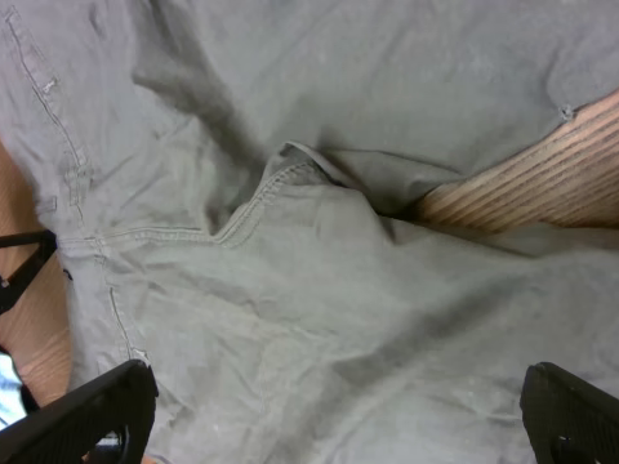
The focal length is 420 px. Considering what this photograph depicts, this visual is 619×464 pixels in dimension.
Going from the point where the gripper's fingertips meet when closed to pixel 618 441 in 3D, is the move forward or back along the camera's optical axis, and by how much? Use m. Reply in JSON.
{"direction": "back", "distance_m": 0.034}

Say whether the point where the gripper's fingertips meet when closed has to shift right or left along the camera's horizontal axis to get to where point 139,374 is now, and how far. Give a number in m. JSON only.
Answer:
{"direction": "left", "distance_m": 0.042}

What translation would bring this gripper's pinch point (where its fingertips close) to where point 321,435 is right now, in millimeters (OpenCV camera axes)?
(3, 111, 204)

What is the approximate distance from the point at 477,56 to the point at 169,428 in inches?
15.85

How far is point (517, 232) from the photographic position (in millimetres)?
202

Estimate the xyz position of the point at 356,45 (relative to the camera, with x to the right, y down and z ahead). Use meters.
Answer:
(0.025, -0.099, 0.221)

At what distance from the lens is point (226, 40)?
263 mm

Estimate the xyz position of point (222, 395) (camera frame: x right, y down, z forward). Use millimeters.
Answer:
(-71, 135, 351)

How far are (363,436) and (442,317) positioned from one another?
11.2 centimetres

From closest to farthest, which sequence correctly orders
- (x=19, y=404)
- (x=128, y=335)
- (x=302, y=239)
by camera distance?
(x=302, y=239) → (x=128, y=335) → (x=19, y=404)

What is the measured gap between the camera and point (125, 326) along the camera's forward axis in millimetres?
392

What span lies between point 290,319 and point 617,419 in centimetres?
23.6

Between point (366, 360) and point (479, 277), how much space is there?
94mm

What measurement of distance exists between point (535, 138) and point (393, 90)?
2.92 inches

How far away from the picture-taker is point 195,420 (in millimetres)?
380

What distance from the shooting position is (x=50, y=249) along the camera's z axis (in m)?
0.412

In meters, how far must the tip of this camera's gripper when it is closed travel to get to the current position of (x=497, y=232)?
0.149

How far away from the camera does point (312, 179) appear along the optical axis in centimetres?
24.5

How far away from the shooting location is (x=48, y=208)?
42.0 centimetres

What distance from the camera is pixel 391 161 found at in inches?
8.96

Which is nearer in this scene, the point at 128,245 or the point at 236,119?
the point at 236,119

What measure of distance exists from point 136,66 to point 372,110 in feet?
0.614

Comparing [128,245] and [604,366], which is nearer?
[604,366]

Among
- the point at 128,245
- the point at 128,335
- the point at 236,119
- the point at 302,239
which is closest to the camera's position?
the point at 302,239

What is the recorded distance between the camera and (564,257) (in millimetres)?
185

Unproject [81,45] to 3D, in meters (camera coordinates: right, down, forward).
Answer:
(-0.175, -0.144, 0.332)

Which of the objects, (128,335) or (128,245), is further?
(128,335)
